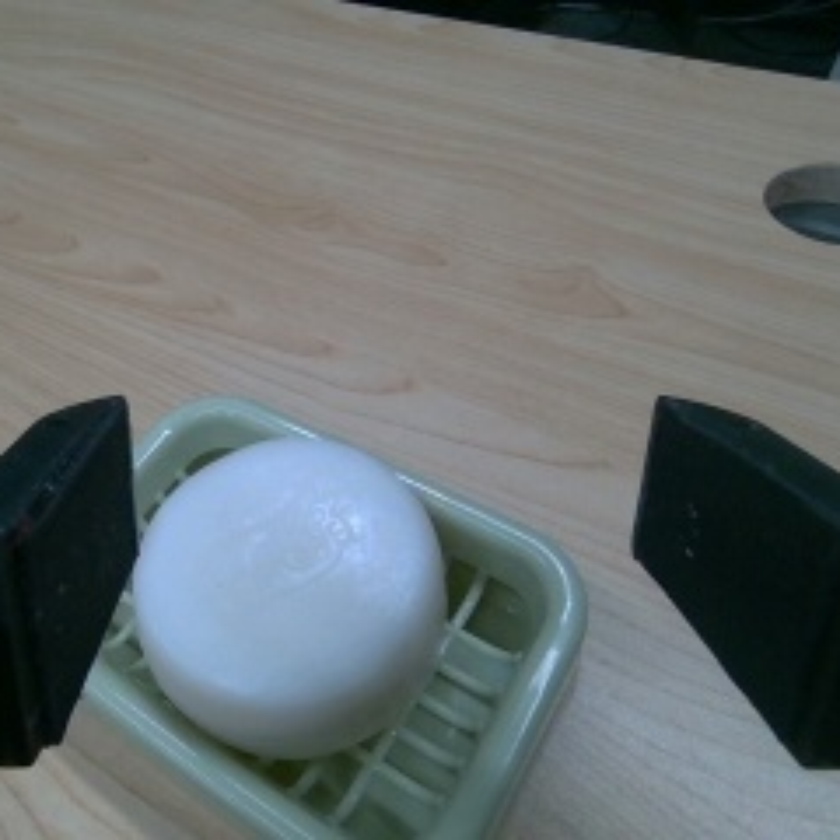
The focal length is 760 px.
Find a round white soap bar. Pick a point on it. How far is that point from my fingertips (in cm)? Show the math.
Where the fingertips would meet: pixel (384, 464), depth ≈ 11.2 cm
Round white soap bar: pixel (285, 568), depth ≈ 15.4 cm
Forward = object depth − fingertip depth = 15.4 − 11.2 = 4.2 cm
Right of the fingertips ≈ -1.7 cm
Down from the fingertips ≈ 2.4 cm
Straight-line distance = √(forward² + right² + down²) = √(4.2² + (-1.7)² + 2.4²) = 5.1 cm
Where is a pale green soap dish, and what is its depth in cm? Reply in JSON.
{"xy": [425, 778], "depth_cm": 15.5}
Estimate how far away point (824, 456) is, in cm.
21.2
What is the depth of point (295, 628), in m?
0.15
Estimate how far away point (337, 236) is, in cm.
30.4
